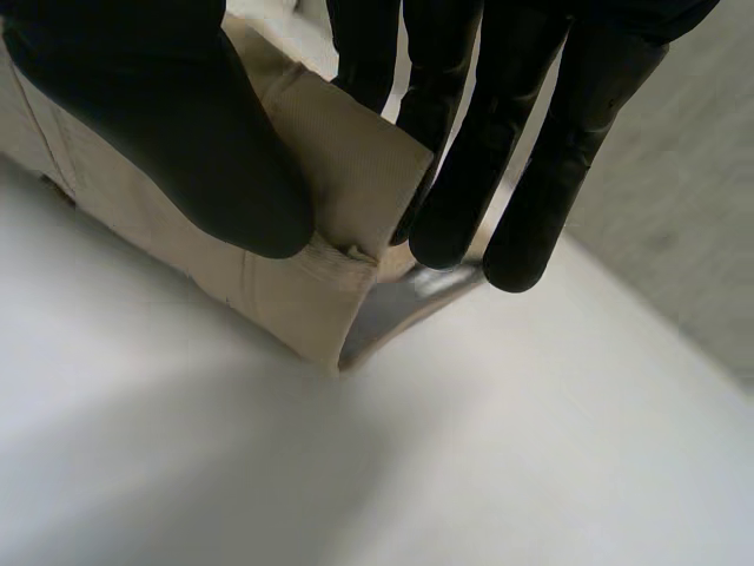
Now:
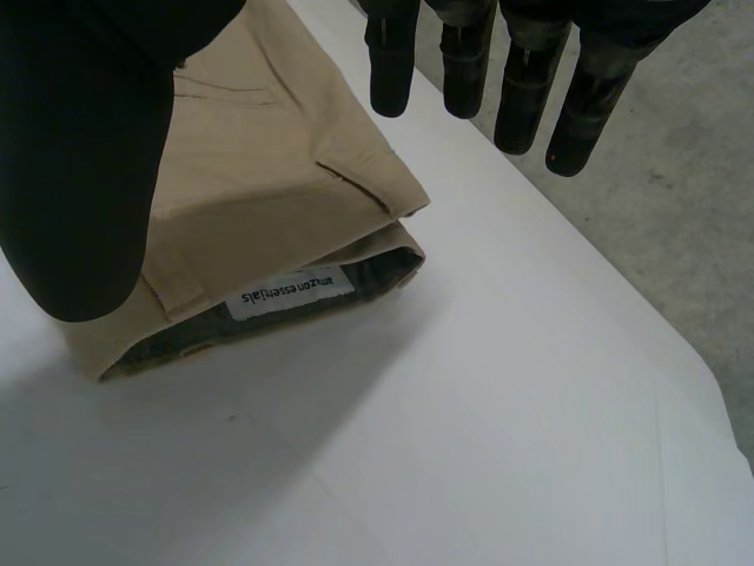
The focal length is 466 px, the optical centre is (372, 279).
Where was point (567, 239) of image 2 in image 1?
[739, 403]
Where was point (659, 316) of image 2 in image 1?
out of view
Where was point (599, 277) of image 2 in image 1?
out of view
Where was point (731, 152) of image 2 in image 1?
out of view
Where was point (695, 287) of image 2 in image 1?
out of view
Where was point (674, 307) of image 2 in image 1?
out of view
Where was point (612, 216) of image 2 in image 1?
out of view
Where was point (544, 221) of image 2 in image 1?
[709, 380]
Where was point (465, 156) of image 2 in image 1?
[614, 311]
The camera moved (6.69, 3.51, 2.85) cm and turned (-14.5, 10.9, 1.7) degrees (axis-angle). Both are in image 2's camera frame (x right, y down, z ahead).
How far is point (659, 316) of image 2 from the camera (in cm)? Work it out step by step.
Same point in image 1: out of view, so can't triangulate
Estimated depth ≈ 60.2 cm
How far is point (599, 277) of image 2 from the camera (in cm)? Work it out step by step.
Same point in image 1: out of view, so can't triangulate
Estimated depth ≈ 57.5 cm
